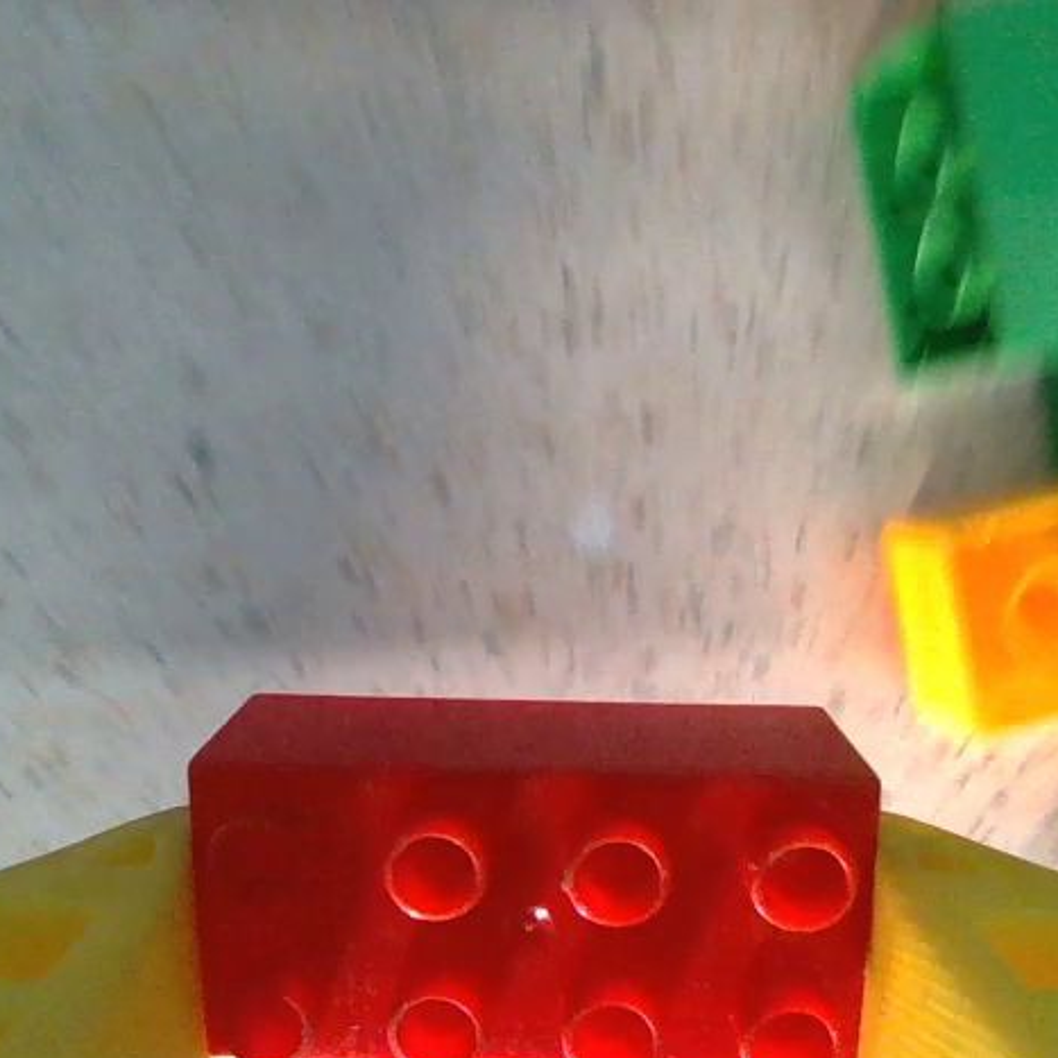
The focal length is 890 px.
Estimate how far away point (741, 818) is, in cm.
7.6
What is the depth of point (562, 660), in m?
0.146
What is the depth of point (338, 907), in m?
0.077
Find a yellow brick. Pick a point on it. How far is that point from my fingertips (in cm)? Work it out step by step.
Where the fingertips would meet: pixel (530, 866), depth ≈ 9.3 cm
Yellow brick: pixel (1029, 599), depth ≈ 12.7 cm
Forward = object depth - fingertip depth = 12.7 - 9.3 = 3.4 cm
Right of the fingertips ≈ 7.3 cm
Down from the fingertips ≈ -2.6 cm
Total distance = sqrt(forward^2 + right^2 + down^2) = sqrt(3.4^2 + 7.3^2 + (-2.6)^2) = 8.5 cm
